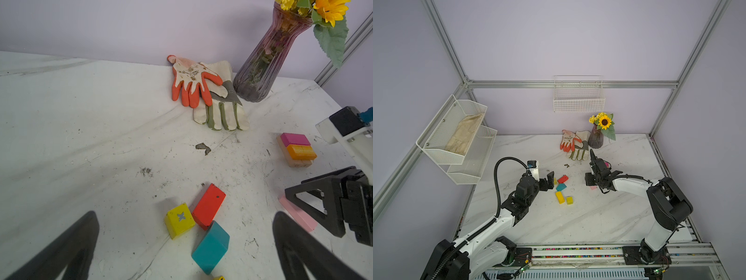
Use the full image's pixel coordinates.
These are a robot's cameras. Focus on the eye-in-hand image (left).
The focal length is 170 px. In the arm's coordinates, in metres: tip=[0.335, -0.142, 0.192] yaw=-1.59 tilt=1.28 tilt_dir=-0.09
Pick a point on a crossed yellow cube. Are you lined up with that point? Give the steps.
Crossed yellow cube: pixel (179, 219)
Where the gripper would land if lowered straight down: (152, 276)
Gap right in the picture ≈ 0.024 m
Gap up in the picture ≈ 0.051 m
Picture right, in the arm's axes = (cos(yaw), sin(yaw)) = (cos(-1.59), sin(-1.59)) = (-0.019, -1.000)
Picture up, in the arm's axes = (-sin(yaw), cos(yaw)) = (1.000, -0.019)
Move = gap right · picture right + gap up · picture up = 0.024 · (-0.019, -1.000) + 0.051 · (1.000, -0.019) = (0.051, -0.025) m
New position = tip + move = (0.335, -0.142) + (0.051, -0.025) = (0.386, -0.167) m
Distance to move = √(0.051² + (-0.025)²) = 0.057 m
Lined up (within 0.02 m)? 0.057 ≥ 0.02, so no
